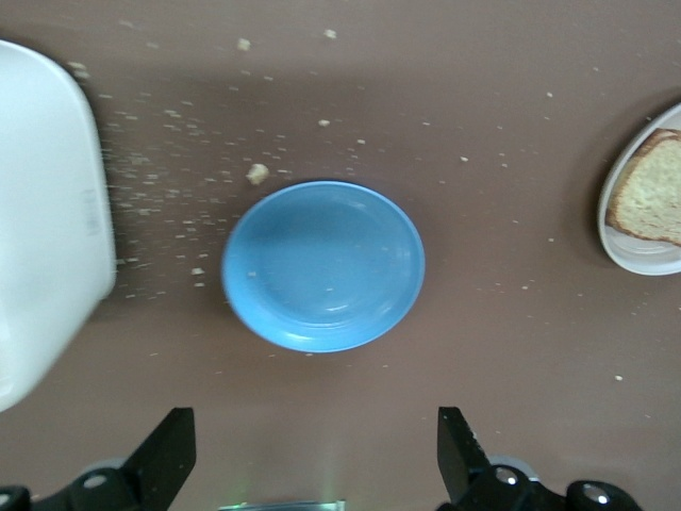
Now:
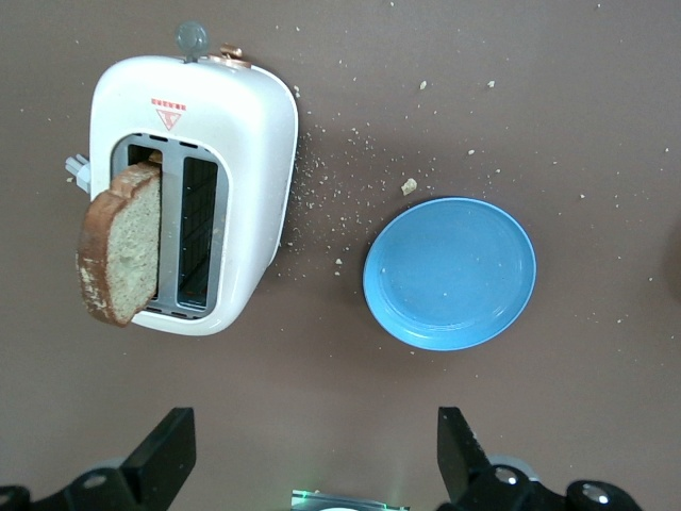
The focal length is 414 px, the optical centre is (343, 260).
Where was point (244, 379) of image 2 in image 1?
[127, 412]
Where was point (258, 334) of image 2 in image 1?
[127, 364]
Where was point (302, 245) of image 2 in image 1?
[149, 259]
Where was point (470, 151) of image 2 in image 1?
[323, 122]
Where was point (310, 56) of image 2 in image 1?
[81, 19]
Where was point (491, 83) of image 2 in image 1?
[330, 33]
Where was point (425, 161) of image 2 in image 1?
[270, 140]
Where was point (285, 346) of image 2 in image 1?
[163, 371]
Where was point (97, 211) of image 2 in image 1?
out of view
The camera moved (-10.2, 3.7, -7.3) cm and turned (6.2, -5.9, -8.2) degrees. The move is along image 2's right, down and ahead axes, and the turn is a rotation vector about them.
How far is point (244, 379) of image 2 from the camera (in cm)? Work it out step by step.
Same point in image 1: (127, 412)
Lens distortion: small
Corrected for the turn = (127, 412) rotated by (-6.2, 5.9, 8.2) degrees = (149, 426)
Parallax in x = 149 - 244 = -95 px
Pixels from centre = 149 - 343 = -194 px
Depth = (focal length * move right - pixels from centre * move ahead) / parallax = (414 * (-10.2) - (-194) * (-7.3)) / (-95) = (-4222.8 - 1416.2) / (-95) = -5639 / (-95) = 59.4 cm
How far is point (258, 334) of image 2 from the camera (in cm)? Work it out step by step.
Same point in image 1: (127, 364)
Lens distortion: small
Corrected for the turn = (127, 364) rotated by (-6.2, 5.9, 8.2) degrees = (158, 378)
Parallax in x = 158 - 258 = -100 px
Pixels from centre = 158 - 343 = -185 px
Depth = (focal length * move right - pixels from centre * move ahead) / parallax = (414 * (-10.2) - (-185) * (-7.3)) / (-100) = (-4222.8 - 1350.5) / (-100) = -5573.3 / (-100) = 55.7 cm
